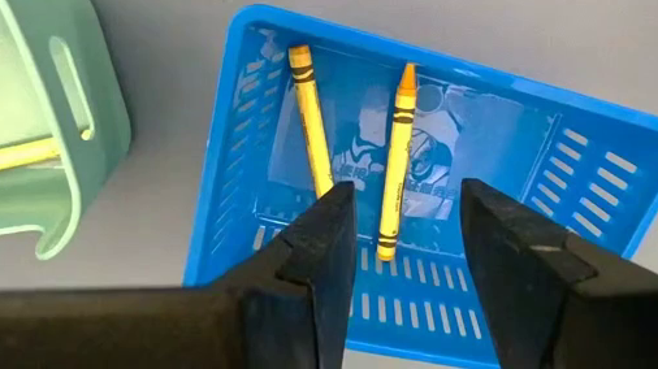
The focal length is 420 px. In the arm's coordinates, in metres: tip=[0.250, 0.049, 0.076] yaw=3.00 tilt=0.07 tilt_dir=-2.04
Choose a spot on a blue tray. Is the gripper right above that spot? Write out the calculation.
Blue tray: at (473, 77)
Spot straight below the gripper: (391, 131)
Offset right in the image ≈ 0.021 m
Offset up in the image ≈ 0.029 m
Image right, in the arm's axes = (cos(yaw), sin(yaw)) = (cos(3.00), sin(3.00)) = (-0.990, 0.141)
Image up, in the arm's axes = (-sin(yaw), cos(yaw)) = (-0.141, -0.990)
Move = offset right × image right + offset up × image up = 0.021 × (-0.990, 0.141) + 0.029 × (-0.141, -0.990) = (-0.025, -0.026) m
New position = tip + move = (0.250, 0.049) + (-0.025, -0.026) = (0.225, 0.023) m
Length of the move = √((-0.025)² + (-0.026)²) = 0.036 m
Lined up (within 0.02 m)? 0.036 ≥ 0.02, so no
